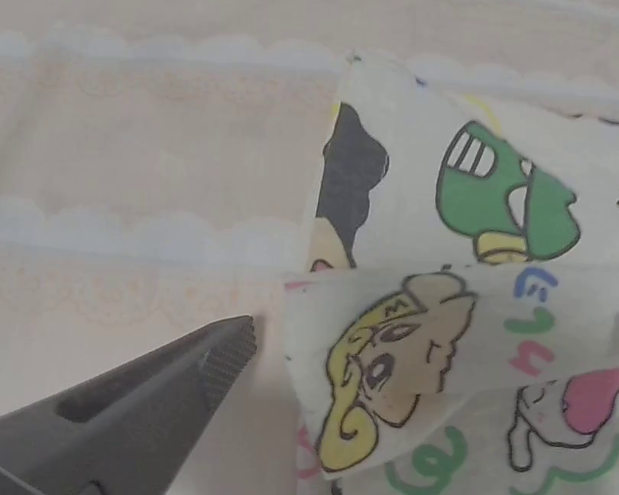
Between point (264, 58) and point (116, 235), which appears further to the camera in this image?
point (264, 58)

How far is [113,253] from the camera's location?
12.1cm

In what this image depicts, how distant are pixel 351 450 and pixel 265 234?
63 millimetres

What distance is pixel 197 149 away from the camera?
133 mm

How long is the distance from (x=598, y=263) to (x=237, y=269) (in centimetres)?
11.1

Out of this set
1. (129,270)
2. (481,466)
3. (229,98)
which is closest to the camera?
(481,466)

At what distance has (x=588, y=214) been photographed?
0.364ft

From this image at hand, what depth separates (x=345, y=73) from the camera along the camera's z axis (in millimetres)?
144

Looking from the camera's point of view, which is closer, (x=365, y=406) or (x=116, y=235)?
(x=365, y=406)

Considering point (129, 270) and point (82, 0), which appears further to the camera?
point (82, 0)

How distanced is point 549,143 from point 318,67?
0.095 meters

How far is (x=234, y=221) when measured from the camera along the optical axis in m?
0.125

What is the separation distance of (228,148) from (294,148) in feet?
0.073

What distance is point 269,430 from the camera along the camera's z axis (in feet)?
0.349

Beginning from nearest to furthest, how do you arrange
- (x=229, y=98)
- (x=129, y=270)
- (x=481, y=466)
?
(x=481, y=466)
(x=129, y=270)
(x=229, y=98)

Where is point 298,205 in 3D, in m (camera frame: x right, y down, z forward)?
(-0.004, -0.013, 0.127)

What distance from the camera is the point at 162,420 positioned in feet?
0.250

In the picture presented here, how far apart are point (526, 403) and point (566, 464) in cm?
2.1

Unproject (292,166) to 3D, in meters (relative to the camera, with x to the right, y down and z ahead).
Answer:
(-0.006, -0.026, 0.132)

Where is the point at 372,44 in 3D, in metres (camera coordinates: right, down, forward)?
(0.023, -0.084, 0.151)

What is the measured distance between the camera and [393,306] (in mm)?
107

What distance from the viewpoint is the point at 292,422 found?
4.21 inches

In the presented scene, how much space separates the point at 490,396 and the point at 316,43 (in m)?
0.142
